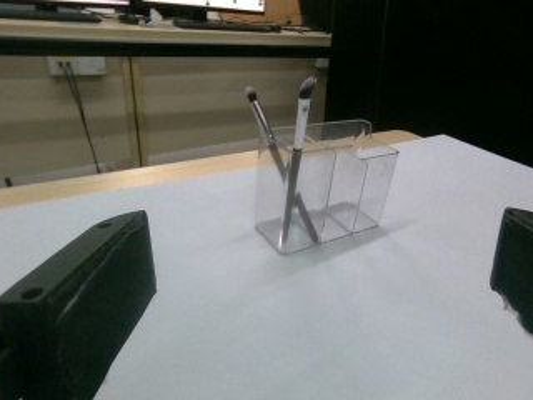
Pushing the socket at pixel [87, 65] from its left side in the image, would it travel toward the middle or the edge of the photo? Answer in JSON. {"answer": "the middle"}
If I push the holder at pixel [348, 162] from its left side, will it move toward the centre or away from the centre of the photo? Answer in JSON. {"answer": "away from the centre"}
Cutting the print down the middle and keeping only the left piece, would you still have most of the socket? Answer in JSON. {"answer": "yes"}
